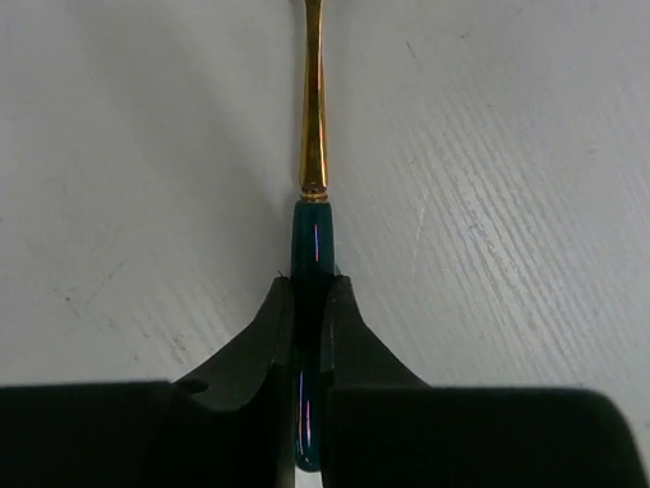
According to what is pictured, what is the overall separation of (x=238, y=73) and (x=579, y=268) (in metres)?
0.12

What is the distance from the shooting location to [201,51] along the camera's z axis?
13.9 cm

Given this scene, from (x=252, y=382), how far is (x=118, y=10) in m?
0.11

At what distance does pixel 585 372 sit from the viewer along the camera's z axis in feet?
0.53

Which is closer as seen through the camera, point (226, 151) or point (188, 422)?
point (188, 422)

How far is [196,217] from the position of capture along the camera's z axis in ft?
0.49

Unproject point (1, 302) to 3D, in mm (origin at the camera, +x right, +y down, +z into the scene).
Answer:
(-97, 17, 153)

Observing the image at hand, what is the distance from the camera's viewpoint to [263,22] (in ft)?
0.45

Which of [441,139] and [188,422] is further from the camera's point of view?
[441,139]

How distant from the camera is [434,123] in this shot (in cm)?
14.3

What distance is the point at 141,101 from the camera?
0.14 meters

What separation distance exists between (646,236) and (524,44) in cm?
7.0

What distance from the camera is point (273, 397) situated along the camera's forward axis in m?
0.07

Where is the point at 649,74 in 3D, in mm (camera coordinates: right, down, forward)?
(94, -49, 141)

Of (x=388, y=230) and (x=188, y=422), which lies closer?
(x=188, y=422)

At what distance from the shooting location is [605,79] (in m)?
0.14

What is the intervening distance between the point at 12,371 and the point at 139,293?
4.8cm

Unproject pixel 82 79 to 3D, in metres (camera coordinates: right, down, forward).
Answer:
(-0.068, -0.046, 0.140)

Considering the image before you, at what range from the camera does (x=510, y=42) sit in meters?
0.14

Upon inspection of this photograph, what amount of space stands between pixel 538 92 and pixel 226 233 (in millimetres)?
99
